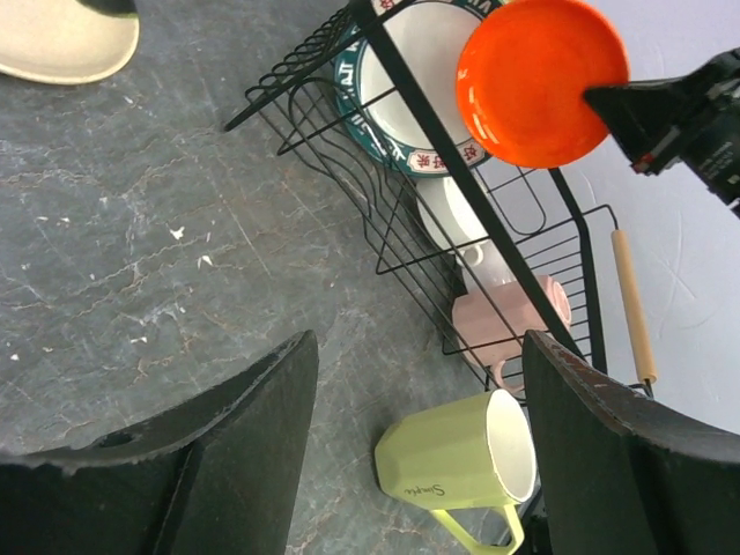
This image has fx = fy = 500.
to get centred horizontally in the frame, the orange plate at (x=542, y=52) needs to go left.
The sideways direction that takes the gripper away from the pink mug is left.
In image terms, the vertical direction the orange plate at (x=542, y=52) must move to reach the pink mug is down.
